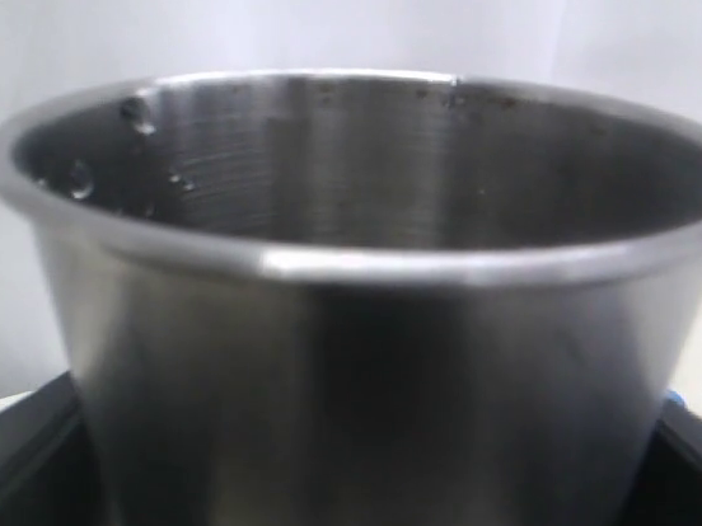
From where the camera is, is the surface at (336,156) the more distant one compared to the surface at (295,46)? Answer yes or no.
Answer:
no
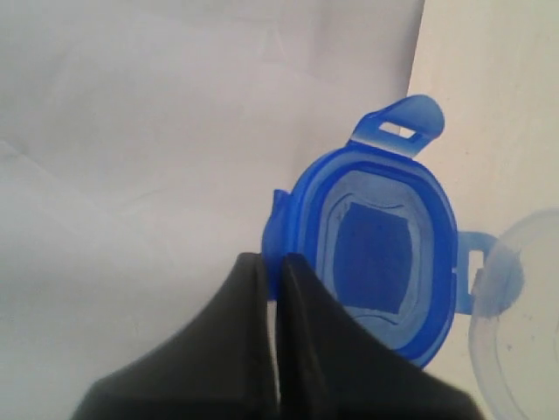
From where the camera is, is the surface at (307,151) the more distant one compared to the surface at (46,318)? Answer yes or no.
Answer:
yes
